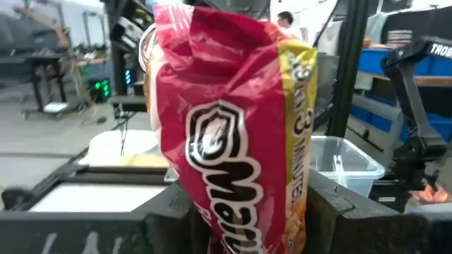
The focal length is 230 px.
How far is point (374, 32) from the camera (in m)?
2.892
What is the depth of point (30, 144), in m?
2.744
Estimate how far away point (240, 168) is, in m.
0.058
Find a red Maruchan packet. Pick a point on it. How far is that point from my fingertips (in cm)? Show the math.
Where the fingertips would meet: at (249, 169), depth ~ 11.0 cm
Red Maruchan packet: at (233, 134), depth ~ 5.5 cm
Forward = object depth - fingertip depth = 5.5 - 11.0 = -5.5 cm
Right of the fingertips ~ -0.9 cm
Down from the fingertips ~ -1.8 cm
Total distance = sqrt(forward**2 + right**2 + down**2) = sqrt((-5.5)**2 + (-0.9)**2 + (-1.8)**2) = 5.9 cm
